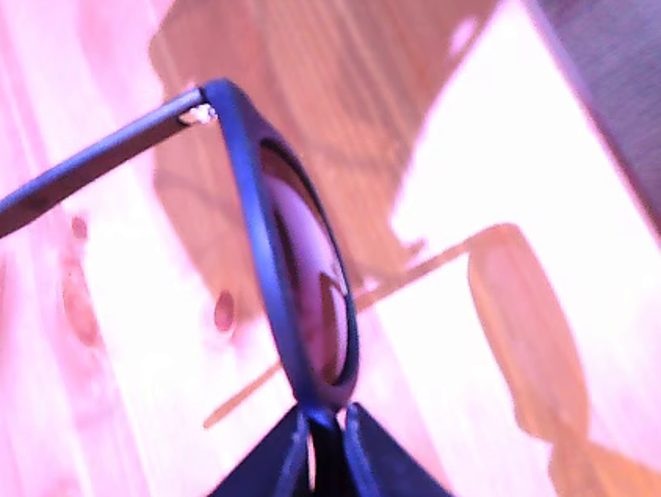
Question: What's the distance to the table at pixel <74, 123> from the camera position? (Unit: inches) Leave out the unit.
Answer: 13.4

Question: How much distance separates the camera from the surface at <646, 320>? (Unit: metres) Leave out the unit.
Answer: 0.192

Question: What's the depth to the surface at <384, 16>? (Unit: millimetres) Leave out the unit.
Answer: 242

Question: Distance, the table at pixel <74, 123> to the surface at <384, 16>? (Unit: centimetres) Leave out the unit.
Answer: 17.3

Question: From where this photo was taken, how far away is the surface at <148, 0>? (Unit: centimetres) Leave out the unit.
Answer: 31.2

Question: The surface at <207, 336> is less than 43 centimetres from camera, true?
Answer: Yep

